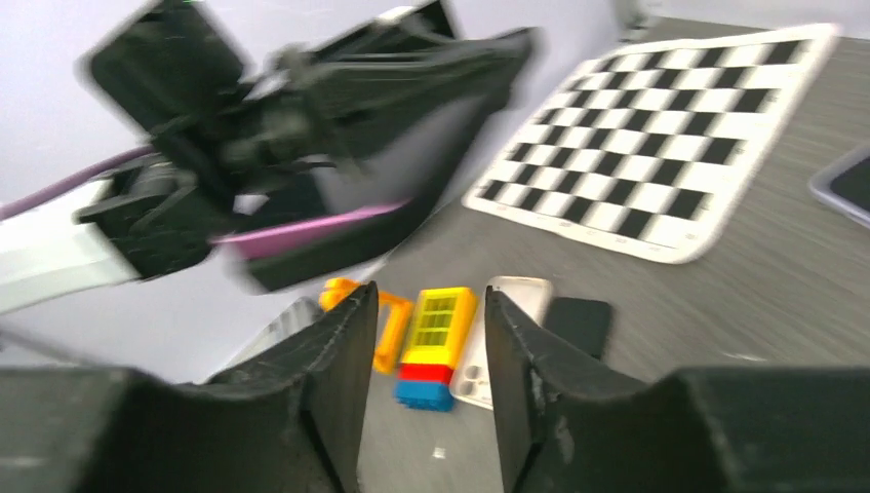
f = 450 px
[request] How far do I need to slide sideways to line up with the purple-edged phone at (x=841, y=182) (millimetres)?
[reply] It's 352 millimetres to the right.
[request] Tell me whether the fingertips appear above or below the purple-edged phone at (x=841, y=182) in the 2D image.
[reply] The fingertips appear below the purple-edged phone at (x=841, y=182) in the 2D image.
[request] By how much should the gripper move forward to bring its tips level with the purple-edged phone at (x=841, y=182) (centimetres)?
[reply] Something like 20.4 centimetres.
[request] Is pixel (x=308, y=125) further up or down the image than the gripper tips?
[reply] In the image, pixel (x=308, y=125) appears further up.
